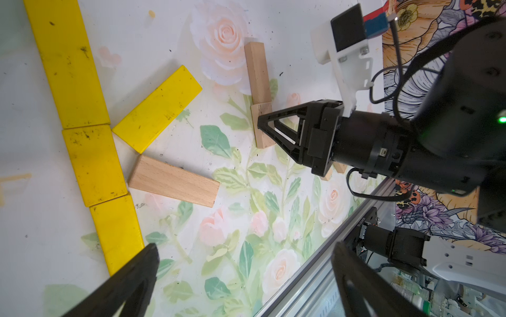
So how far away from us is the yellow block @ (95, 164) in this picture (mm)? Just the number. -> 144
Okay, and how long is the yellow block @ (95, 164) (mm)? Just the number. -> 58
